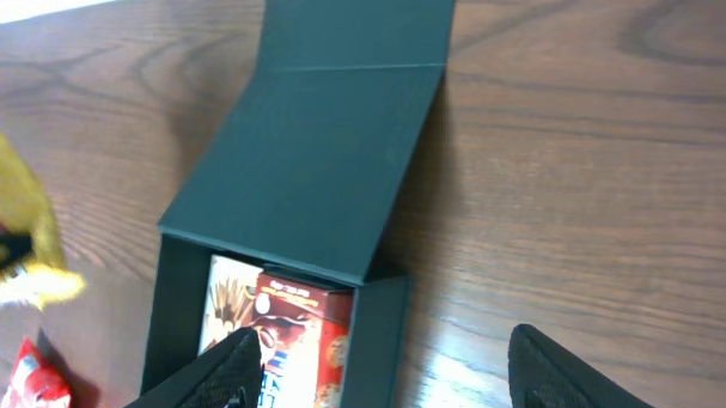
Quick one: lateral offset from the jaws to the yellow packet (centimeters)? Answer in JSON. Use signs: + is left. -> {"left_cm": 26.4}
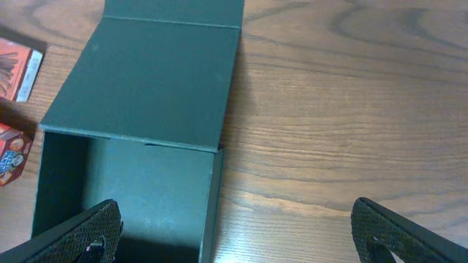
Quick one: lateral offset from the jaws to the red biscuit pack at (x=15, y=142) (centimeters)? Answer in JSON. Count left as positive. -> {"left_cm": 29.9}
